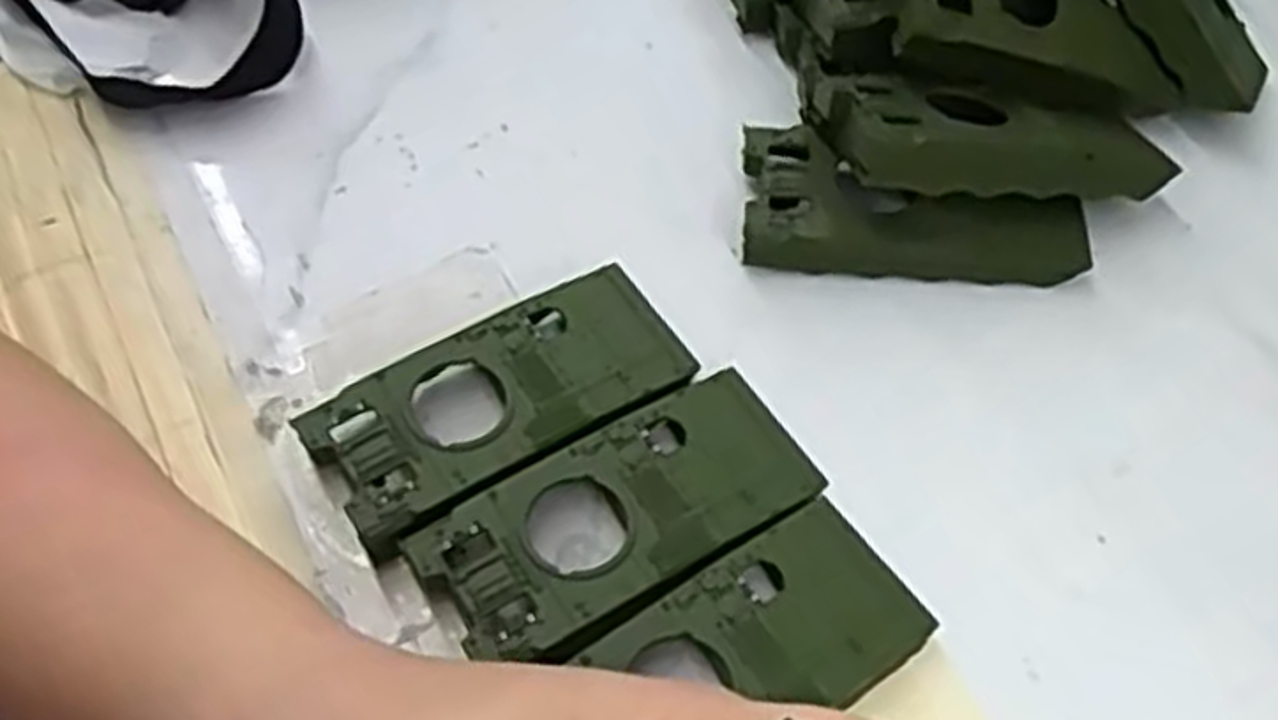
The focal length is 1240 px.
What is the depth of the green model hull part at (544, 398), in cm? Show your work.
Edge pixels: (347, 514), (663, 322)
Real span ≈ 10.4 cm
Span in pixels = √((663 - 347)² + (514 - 322)²) = 370 px
Distance from the camera = focal length · real span / span in pixels = 1240 · 10.4 / 370 = 34.9 cm
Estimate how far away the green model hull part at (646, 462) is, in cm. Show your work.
Edge pixels: (466, 652), (800, 448)
Real span ≈ 10.3 cm
Span in pixels = √((800 - 466)² + (652 - 448)²) = 391 px
Distance from the camera = focal length · real span / span in pixels = 1240 · 10.3 / 391 = 32.7 cm
